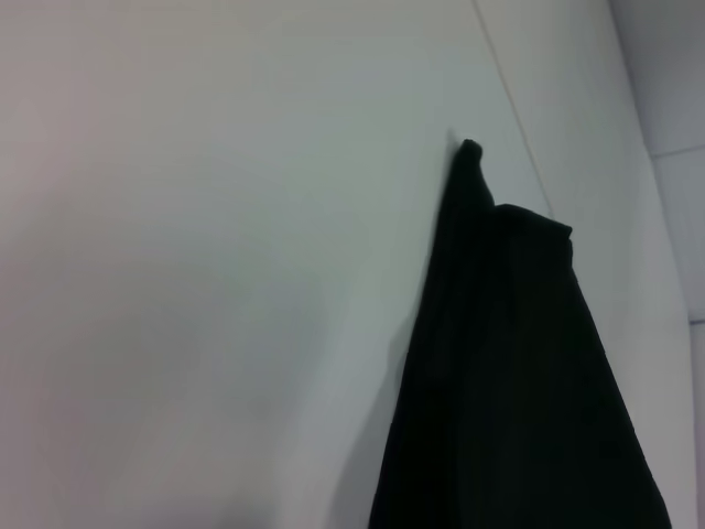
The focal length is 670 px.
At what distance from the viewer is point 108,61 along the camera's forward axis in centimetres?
15.8

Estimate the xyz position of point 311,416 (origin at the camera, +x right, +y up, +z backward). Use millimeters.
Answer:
(-11, -46, -208)

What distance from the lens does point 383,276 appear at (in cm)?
26.3

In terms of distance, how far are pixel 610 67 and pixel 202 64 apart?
0.803 meters

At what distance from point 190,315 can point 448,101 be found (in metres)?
0.230

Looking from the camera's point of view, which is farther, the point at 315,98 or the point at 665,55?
the point at 665,55

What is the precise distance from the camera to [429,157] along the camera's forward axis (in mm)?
321

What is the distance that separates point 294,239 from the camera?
21.4 cm

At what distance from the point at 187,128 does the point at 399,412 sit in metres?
0.137

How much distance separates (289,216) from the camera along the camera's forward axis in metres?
0.213

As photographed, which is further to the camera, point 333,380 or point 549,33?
point 549,33

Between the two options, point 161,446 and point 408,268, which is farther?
point 408,268

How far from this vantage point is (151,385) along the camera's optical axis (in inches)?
6.11

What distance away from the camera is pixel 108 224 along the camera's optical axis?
151mm

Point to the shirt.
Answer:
(507,375)

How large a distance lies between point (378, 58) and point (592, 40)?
1.880ft

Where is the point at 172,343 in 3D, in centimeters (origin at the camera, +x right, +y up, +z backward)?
(-4.2, -1.8, -16.3)

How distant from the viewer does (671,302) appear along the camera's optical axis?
1063 millimetres
